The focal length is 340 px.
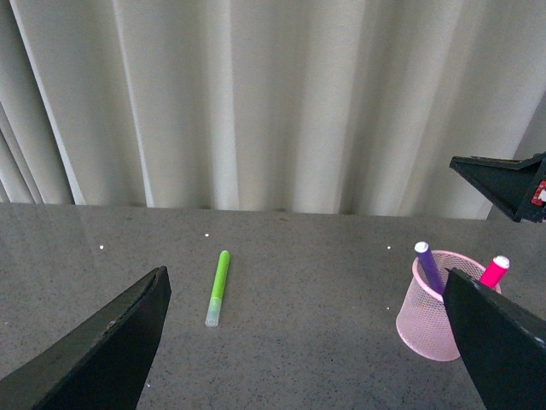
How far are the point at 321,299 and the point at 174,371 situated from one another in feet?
0.68

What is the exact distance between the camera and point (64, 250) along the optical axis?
1.744 ft

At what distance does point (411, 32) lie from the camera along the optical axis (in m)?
0.50

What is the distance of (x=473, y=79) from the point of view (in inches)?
21.82

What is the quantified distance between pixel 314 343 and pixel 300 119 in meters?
0.35

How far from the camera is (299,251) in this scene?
55.3cm

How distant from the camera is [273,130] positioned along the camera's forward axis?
581 mm

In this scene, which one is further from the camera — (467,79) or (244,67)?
(467,79)

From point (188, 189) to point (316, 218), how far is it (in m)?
0.25

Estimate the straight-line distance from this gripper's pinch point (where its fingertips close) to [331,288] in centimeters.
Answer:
40.2

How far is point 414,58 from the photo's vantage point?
51.4 cm

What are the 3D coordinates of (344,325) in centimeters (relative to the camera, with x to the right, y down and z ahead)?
(9.1, 14.7, 43.2)

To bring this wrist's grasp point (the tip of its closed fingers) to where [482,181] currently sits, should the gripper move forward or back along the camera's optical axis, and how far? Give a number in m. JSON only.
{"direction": "forward", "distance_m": 0.184}

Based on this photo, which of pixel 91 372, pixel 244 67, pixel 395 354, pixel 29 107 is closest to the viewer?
pixel 91 372

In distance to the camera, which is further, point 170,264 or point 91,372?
point 170,264

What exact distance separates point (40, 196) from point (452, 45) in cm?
74.7

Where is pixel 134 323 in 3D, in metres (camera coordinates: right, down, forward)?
(-0.032, 0.026, 0.078)

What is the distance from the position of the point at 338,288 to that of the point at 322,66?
0.33 meters

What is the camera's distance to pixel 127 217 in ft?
2.02

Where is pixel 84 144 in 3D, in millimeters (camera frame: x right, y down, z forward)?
(-324, -112, 580)

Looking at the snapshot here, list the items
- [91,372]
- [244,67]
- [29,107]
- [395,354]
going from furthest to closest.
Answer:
[29,107] > [244,67] > [395,354] > [91,372]

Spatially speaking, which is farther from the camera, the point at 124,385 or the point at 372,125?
the point at 372,125

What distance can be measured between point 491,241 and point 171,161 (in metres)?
0.59

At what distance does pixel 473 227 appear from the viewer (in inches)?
25.19

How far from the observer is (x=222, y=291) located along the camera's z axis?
0.46 m

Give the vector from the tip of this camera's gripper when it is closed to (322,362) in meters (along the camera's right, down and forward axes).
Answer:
(0.048, 0.152, 0.284)

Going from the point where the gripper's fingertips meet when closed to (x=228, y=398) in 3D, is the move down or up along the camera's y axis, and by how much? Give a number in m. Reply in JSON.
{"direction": "down", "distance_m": 0.171}
